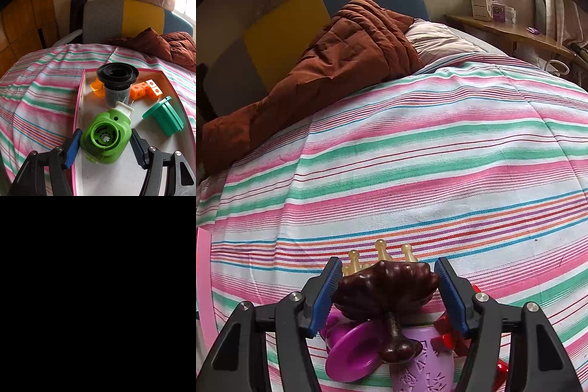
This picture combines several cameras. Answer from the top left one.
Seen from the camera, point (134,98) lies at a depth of 161 millimetres.
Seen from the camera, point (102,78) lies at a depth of 117 millimetres.
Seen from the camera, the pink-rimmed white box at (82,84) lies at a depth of 169 millimetres.
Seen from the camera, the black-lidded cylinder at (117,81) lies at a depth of 112 millimetres.
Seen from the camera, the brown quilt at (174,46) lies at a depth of 297 millimetres.
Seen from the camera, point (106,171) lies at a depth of 99 millimetres.
